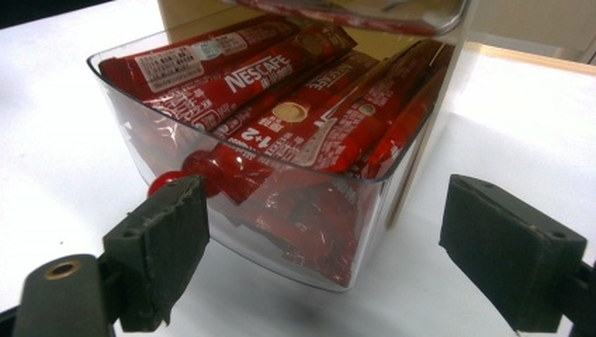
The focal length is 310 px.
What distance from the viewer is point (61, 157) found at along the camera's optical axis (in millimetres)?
197

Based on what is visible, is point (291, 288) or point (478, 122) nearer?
point (291, 288)

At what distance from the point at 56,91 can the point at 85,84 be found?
0.022m

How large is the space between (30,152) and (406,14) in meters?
0.241

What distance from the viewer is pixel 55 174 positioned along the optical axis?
0.610 ft

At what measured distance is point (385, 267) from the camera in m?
0.145

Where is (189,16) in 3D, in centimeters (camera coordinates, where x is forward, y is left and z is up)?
(13.7, 4.9, 6.9)

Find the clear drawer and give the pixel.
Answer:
(232,211)

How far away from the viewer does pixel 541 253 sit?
2.47 inches

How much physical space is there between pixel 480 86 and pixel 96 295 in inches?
12.31

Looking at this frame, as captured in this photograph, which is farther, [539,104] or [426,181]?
[539,104]

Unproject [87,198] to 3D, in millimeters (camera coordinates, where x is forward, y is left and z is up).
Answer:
(173, 119, -17)

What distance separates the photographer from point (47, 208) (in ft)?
0.550

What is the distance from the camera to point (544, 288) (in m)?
0.064

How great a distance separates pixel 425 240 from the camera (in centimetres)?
15.6

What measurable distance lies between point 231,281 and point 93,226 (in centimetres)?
8.2

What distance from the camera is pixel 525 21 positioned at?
4.192 ft

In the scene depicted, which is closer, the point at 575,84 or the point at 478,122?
the point at 478,122
